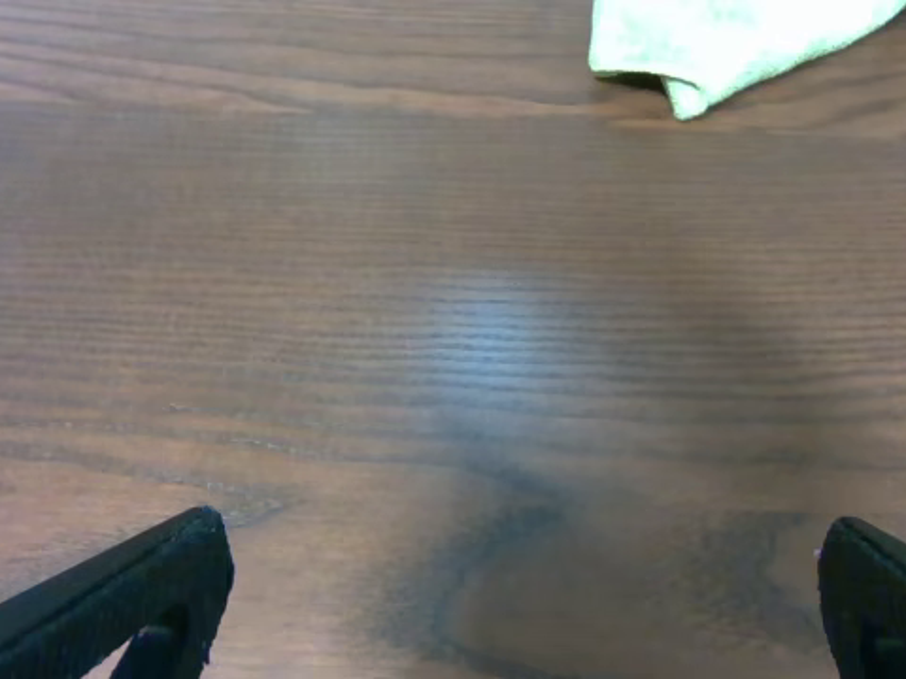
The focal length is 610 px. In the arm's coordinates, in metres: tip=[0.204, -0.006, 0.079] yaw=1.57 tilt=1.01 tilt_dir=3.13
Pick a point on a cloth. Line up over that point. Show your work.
Cloth: at (716, 46)
Going straight down, the gripper lands at: (510, 639)
Offset right in the picture ≈ 0.092 m
Offset up in the picture ≈ 0.249 m
Picture right, in the arm's axes = (cos(yaw), sin(yaw)) = (cos(1.57), sin(1.57)) = (0.001, 1.000)
Picture up, in the arm's axes = (-sin(yaw), cos(yaw)) = (-1.000, 0.001)
Move = offset right · picture right + offset up · picture up = 0.092 · (0.001, 1.000) + 0.249 · (-1.000, 0.001) = (-0.249, 0.092) m
New position = tip + move = (0.204, -0.006) + (-0.249, 0.092) = (-0.045, 0.086) m
Length of the move = √((-0.249)² + 0.092²) = 0.265 m
Lined up already (within 0.02 m)? 0.265 ≥ 0.02, so no
